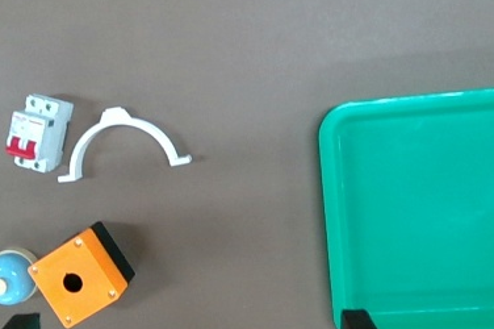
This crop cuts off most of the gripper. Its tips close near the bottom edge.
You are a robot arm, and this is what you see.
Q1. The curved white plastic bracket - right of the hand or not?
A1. No.

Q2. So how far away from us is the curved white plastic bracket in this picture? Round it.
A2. Seen from the camera, the curved white plastic bracket lies at a depth of 22 inches.

